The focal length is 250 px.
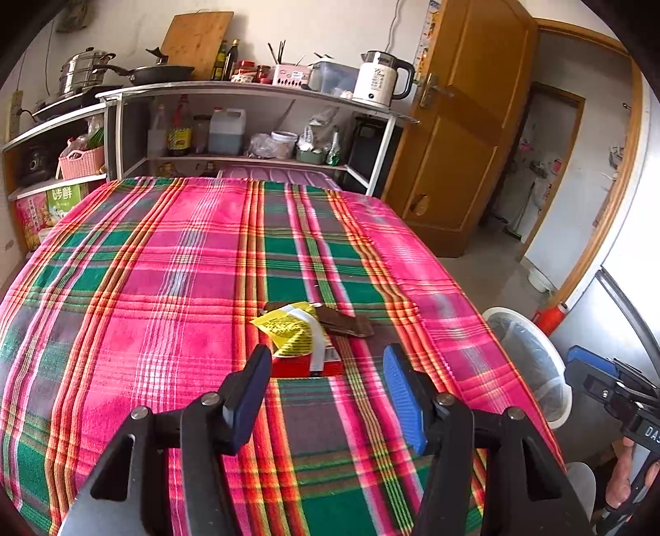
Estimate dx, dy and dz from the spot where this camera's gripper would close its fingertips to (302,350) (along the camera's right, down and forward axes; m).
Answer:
(-0.015, 0.009, 0.030)

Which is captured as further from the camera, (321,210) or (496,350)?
(321,210)

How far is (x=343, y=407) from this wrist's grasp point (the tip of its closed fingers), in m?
0.055

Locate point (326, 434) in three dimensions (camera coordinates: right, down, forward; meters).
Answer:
(0.000, 0.094, 0.138)

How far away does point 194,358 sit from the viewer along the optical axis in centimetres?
15.5

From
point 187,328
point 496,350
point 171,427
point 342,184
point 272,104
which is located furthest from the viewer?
point 342,184

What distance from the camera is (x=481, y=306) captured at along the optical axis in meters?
1.233

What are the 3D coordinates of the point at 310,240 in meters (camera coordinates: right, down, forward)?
(-0.019, -0.053, 0.307)

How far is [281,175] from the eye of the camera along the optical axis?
3.496 feet

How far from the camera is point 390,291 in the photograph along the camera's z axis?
26.7 centimetres

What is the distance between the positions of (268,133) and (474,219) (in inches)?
52.10

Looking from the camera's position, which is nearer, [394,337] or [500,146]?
[394,337]

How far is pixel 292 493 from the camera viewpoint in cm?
10.4

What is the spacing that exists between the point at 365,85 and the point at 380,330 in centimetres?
89.8

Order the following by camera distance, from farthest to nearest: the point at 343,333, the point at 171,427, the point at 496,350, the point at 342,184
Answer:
1. the point at 342,184
2. the point at 496,350
3. the point at 343,333
4. the point at 171,427

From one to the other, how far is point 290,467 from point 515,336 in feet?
1.537

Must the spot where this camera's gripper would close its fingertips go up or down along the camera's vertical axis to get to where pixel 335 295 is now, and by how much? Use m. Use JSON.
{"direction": "up", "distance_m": 0.024}

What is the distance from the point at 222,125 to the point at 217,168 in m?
0.214

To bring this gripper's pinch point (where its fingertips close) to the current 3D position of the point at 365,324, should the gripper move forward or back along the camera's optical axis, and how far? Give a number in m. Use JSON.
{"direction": "forward", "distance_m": 0.087}

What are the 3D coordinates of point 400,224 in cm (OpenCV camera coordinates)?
(12.9, -10.2, 42.0)

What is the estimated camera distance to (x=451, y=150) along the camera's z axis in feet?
3.333

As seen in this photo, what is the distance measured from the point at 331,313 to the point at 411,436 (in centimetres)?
14.4

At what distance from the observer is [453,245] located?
1.495m

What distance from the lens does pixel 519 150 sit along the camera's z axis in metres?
2.123

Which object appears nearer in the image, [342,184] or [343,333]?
[343,333]

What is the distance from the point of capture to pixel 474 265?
162.0 centimetres

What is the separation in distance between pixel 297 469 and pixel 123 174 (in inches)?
40.41
